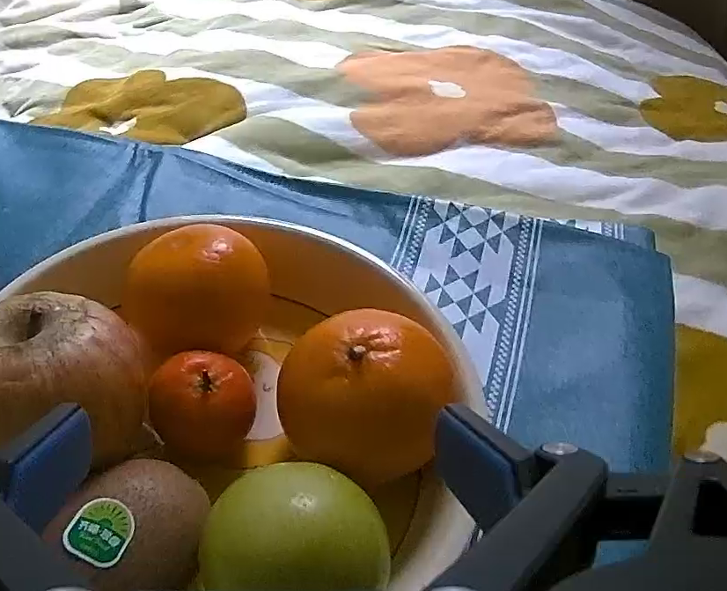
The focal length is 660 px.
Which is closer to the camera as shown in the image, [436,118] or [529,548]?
[529,548]

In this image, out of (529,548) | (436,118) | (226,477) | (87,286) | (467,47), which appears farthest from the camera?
(467,47)

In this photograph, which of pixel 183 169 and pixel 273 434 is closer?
pixel 273 434

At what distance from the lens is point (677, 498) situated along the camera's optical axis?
8.0 centimetres

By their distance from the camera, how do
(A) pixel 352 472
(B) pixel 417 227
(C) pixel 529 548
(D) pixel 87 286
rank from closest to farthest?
(C) pixel 529 548
(A) pixel 352 472
(D) pixel 87 286
(B) pixel 417 227

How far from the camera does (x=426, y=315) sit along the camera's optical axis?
0.251 metres

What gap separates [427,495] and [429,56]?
762 mm

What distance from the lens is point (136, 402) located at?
0.198 meters

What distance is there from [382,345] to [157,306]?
0.084 metres

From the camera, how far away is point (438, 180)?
2.301 ft

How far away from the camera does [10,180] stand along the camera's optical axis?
348 millimetres

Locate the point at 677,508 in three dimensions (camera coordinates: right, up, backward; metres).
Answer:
(0.043, -0.028, -0.078)

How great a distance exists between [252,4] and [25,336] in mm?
933

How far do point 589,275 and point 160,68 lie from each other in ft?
2.294

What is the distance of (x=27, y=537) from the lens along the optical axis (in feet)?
0.217

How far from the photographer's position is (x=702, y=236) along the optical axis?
62.0cm

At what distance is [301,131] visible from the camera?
0.731 metres

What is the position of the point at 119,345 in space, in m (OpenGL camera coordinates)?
(-0.077, -0.016, -0.197)

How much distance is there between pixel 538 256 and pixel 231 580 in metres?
0.221

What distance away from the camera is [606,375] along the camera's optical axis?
27.0 centimetres

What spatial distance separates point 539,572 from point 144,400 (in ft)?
0.532

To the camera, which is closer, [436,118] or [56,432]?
[56,432]

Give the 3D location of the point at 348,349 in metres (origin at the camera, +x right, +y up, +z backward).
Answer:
(-0.005, -0.017, -0.210)
